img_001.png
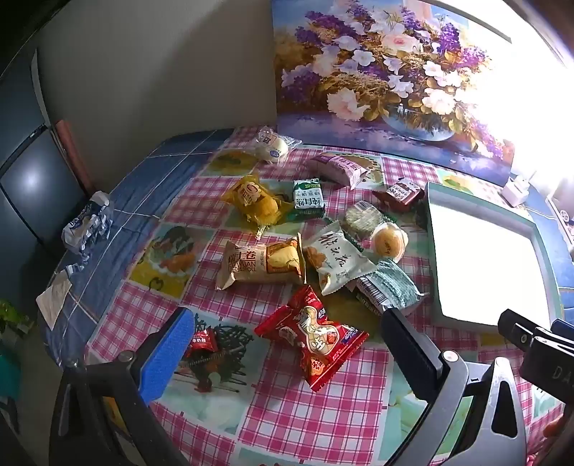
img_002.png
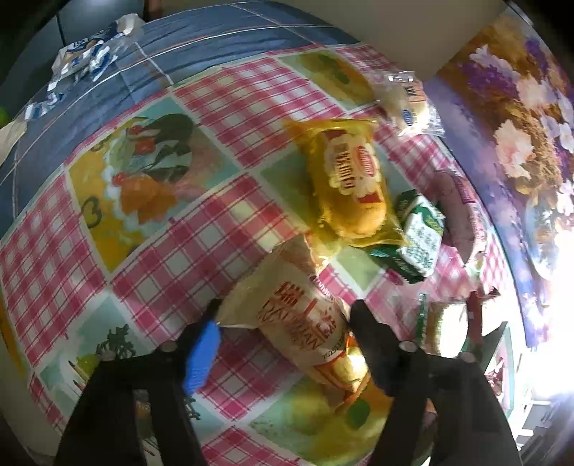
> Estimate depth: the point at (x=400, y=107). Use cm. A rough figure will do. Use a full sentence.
Along the camera's viewing axis, the point at (x=400, y=107) is 18 centimeters out.
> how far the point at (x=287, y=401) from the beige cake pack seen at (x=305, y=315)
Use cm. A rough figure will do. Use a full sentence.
The real-world distance between the point at (x=287, y=401) and the beige cake pack seen at (x=305, y=315) is approximately 7 centimeters.
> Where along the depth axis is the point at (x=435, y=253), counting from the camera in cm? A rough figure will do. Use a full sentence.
The range from the camera to the point at (x=435, y=253) is 14 centimeters.
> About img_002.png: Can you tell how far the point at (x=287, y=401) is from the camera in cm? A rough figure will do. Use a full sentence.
Measured from the camera, the point at (x=287, y=401) is 12 centimeters away.
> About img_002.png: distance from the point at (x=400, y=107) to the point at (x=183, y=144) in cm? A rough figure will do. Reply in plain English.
Straight-line distance, the point at (x=400, y=107) to the point at (x=183, y=144): 21 centimeters.
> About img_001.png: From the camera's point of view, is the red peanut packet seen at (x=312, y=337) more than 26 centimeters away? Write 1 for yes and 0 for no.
0
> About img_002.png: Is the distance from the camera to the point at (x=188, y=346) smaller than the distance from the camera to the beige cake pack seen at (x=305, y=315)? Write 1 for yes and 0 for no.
1
